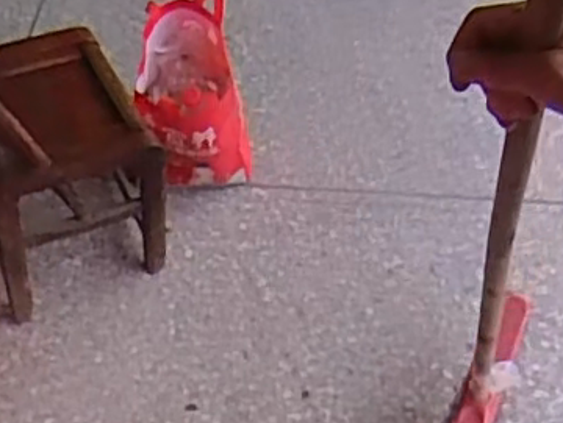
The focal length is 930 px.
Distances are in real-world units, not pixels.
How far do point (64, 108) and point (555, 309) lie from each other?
890 millimetres

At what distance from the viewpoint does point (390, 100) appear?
6.636 ft

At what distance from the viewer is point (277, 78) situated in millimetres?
2035

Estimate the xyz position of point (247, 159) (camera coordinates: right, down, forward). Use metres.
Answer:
(-0.067, -0.103, 1.869)

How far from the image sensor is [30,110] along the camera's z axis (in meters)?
1.472

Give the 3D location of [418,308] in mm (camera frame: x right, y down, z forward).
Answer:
(233, 166, 1645)

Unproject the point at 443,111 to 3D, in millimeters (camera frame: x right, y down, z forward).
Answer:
(339, -212, 1994)

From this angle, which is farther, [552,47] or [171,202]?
[171,202]

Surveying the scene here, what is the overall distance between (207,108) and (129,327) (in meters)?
0.395

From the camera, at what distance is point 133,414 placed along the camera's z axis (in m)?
1.461

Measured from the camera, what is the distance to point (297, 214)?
1.777 m

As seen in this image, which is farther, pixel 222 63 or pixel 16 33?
pixel 16 33

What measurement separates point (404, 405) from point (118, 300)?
0.509 metres

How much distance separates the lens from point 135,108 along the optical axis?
1554 mm

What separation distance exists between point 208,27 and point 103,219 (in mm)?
423

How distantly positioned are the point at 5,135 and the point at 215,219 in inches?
20.02

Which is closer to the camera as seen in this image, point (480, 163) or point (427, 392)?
point (427, 392)

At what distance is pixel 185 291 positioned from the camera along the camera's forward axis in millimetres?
1630

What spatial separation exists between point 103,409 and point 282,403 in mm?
280

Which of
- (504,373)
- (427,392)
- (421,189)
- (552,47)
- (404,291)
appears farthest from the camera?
(421,189)

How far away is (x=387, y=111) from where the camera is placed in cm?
200.4

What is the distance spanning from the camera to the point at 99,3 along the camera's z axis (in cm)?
229.8

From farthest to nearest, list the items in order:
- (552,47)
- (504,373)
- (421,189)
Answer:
(421,189) > (504,373) > (552,47)
